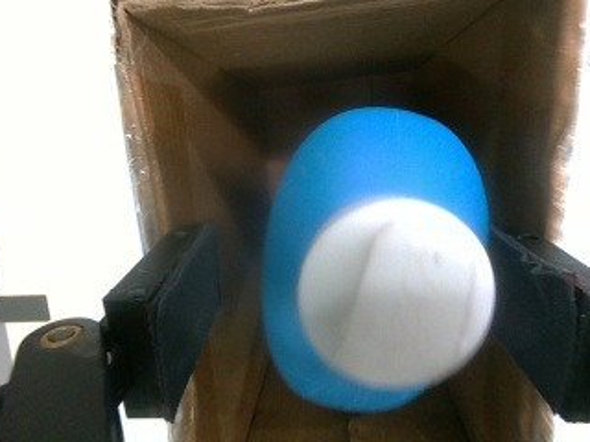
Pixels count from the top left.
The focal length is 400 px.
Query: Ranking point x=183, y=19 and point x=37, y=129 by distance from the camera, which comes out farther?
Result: point x=37, y=129
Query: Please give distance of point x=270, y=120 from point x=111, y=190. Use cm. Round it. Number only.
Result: 12
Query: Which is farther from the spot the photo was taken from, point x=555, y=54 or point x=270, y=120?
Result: point x=270, y=120
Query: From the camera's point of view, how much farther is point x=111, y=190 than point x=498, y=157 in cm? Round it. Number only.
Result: 18
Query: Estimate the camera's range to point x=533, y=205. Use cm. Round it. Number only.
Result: 9
